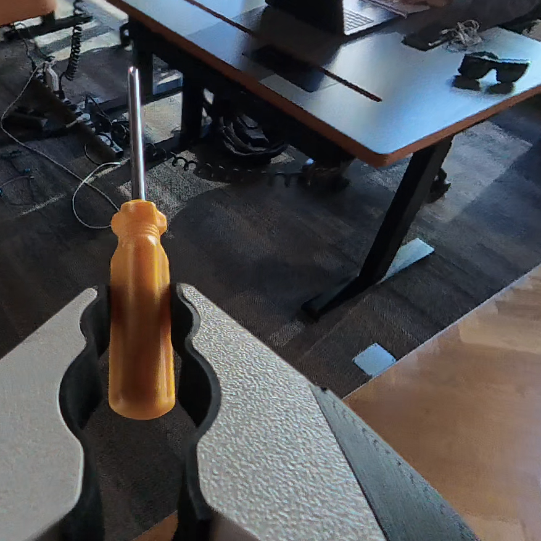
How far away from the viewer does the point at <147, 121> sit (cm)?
roughly 236.6 centimeters
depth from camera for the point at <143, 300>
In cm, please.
roughly 13.4 centimeters
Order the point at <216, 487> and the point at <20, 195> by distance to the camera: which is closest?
the point at <216, 487>
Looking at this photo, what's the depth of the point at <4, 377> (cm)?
roughly 8.5 centimeters
